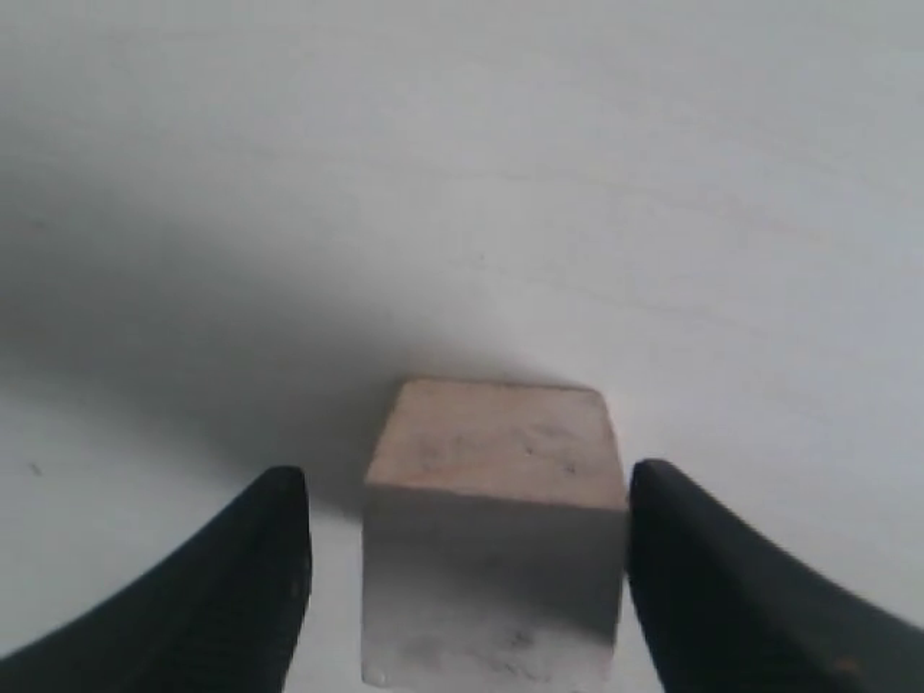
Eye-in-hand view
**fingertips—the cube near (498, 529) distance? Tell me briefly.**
The separation between the fingertips and the cube near (498, 529) measures 1.6 cm.

